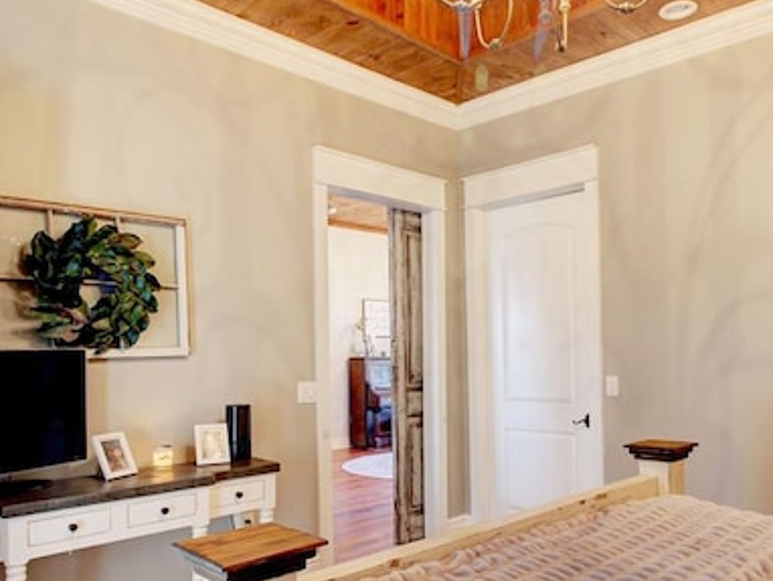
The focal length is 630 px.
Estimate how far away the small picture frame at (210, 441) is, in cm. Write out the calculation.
Opposite edges: (212, 423), (212, 465)
Physical size: about 19.0 cm
Size in the image = 465 - 423 = 42 px
Distance from the camera = focal length * physical size / size in the image = 630 * 19.0 / 42 = 285.0 cm
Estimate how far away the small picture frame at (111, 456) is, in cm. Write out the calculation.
Opposite edges: (108, 432), (122, 478)
Physical size: about 19.6 cm
Size in the image = sqrt((122 - 108)^2 + (478 - 432)^2) = 48 px
Distance from the camera = focal length * physical size / size in the image = 630 * 19.6 / 48 = 257.2 cm
